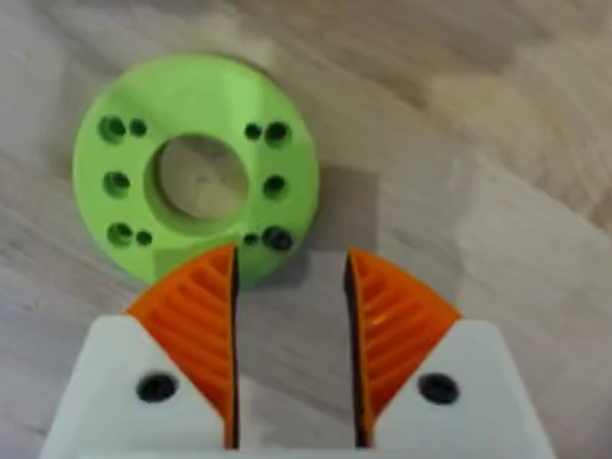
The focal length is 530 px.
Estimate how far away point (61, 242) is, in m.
0.213
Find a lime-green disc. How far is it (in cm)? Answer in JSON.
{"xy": [188, 94], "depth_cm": 17.5}
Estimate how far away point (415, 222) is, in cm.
21.7
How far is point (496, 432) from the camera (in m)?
0.106
